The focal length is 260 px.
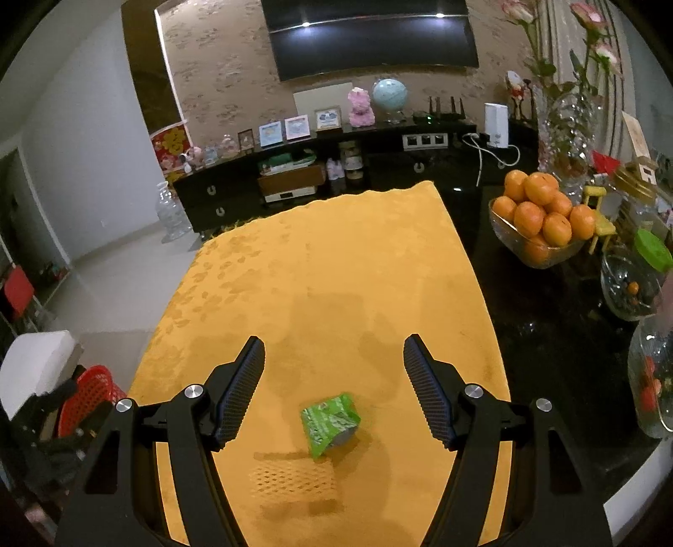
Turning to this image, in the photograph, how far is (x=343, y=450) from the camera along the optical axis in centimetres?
20.0

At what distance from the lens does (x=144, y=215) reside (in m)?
1.859

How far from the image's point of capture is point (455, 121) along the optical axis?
3.506 ft

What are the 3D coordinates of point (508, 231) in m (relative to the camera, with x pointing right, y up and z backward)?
(0.255, 0.066, -0.317)

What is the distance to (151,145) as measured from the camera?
144.3cm

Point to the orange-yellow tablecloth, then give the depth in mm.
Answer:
(319, 269), 412 mm

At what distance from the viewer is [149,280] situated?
1.319 metres

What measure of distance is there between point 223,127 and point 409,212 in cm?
157.8

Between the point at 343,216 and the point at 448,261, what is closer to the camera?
the point at 448,261

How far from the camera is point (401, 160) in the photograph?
1.143 m

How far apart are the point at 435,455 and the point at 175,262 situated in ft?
5.450

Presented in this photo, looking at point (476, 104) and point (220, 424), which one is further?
point (476, 104)

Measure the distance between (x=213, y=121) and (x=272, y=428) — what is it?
1.858m

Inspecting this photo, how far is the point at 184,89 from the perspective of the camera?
1.213 metres

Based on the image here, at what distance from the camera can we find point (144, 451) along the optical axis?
52 millimetres

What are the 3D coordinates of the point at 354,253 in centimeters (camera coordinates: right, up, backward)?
(3.2, 3.9, -42.9)

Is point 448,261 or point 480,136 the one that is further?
point 480,136

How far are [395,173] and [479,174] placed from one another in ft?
1.518

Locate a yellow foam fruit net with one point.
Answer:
(294,480)
